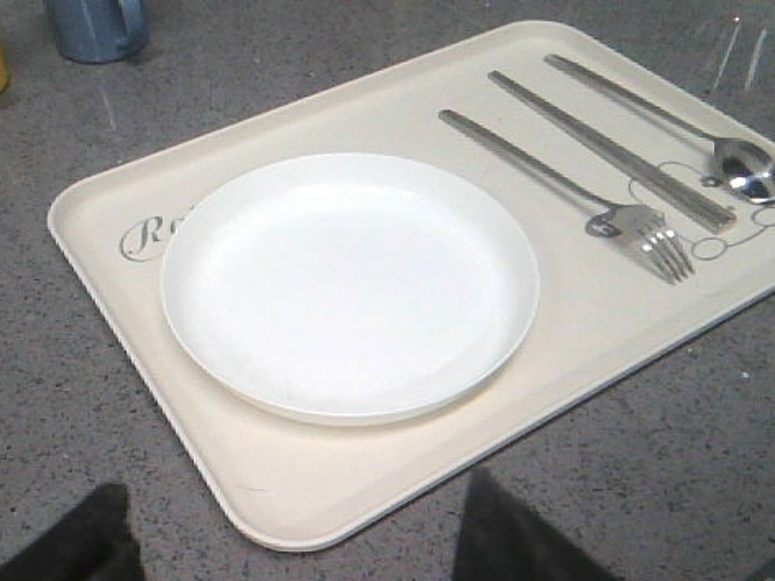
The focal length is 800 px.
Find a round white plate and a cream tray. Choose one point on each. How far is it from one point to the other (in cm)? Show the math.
Round white plate: at (347, 284), depth ≈ 40.7 cm
Cream tray: at (324, 493), depth ≈ 33.1 cm
Offset across the image ≈ 9.4 cm
Depth offset = 40.7 - 33.1 = 7.6 cm
Straight-line distance = √(offset across the image² + depth offset²) = √(9.4² + 7.6²) = 12.1 cm
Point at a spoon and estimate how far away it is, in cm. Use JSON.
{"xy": [731, 160], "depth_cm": 45.5}
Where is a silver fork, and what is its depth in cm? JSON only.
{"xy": [631, 217], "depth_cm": 42.9}
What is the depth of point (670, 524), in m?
0.32
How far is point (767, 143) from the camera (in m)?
0.47
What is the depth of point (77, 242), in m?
0.43
